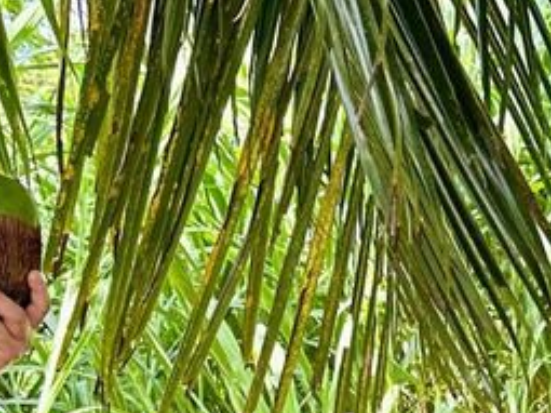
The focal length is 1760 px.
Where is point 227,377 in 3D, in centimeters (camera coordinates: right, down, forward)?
(-8, 28, 293)

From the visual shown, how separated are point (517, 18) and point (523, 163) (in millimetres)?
1730

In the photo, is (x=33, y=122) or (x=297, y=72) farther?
(x=33, y=122)

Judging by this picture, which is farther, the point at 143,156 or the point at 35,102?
the point at 35,102

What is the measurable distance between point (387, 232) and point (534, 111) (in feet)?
1.26

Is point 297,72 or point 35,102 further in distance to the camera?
point 35,102

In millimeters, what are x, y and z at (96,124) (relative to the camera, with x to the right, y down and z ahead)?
(-135, -62, 1376)

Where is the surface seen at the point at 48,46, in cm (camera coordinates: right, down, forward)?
(-41, -29, 328)

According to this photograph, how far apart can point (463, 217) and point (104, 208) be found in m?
0.29

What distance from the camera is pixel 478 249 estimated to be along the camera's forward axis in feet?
4.33

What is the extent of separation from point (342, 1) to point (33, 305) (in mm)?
519

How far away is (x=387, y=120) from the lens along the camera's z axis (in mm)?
1198

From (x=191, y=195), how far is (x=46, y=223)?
1.99 m

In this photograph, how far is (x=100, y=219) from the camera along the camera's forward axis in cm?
139

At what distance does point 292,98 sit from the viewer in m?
1.51

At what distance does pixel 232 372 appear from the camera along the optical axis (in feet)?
9.44

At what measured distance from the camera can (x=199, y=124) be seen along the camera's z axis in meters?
1.37

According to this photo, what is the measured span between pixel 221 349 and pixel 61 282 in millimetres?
592

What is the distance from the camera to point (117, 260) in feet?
4.63

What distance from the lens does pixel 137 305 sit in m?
1.42

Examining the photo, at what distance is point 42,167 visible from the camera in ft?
10.5
